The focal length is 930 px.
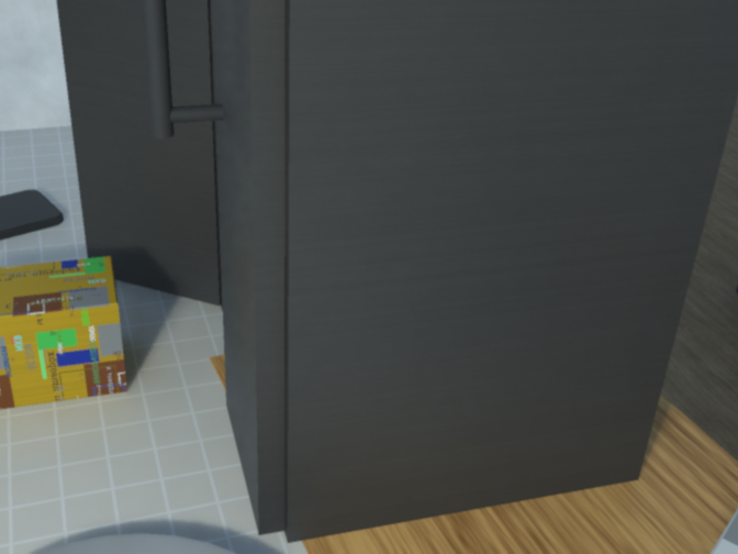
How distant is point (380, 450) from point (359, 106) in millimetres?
190

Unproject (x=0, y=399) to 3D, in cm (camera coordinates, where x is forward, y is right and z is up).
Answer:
(58.2, -23.1, -7.7)

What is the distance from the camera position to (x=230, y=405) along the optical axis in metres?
0.573

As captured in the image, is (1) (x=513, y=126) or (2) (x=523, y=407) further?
(2) (x=523, y=407)

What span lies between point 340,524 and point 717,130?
0.280 metres

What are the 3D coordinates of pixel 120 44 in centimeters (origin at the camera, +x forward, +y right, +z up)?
(61.9, -16.6, 15.5)

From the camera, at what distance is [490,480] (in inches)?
20.50

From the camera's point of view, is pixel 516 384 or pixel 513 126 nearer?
pixel 513 126

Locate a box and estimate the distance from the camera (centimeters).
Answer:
(17,335), 56.4 centimeters

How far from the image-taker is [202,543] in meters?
0.476

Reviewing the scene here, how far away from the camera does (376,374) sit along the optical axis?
45.9 centimetres

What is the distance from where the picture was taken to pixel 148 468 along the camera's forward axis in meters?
0.547

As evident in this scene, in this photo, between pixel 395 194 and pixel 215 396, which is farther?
pixel 215 396

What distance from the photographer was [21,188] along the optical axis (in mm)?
861

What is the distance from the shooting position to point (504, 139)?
0.412 meters

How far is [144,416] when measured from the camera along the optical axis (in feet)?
1.929

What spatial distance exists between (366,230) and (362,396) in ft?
0.307

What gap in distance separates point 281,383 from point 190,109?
0.466ft
